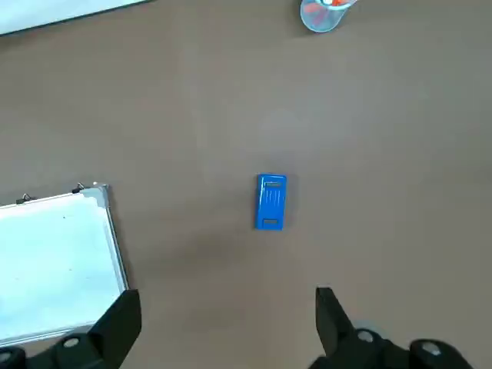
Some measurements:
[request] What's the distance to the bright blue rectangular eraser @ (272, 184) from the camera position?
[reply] The estimated depth of the bright blue rectangular eraser @ (272, 184) from the camera is 0.564 m.
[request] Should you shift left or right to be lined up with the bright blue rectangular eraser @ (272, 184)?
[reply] To line up with the bright blue rectangular eraser @ (272, 184), the gripper must shift right.
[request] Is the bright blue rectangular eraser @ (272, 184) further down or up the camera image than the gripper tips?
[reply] In the camera image, the bright blue rectangular eraser @ (272, 184) appears further up.
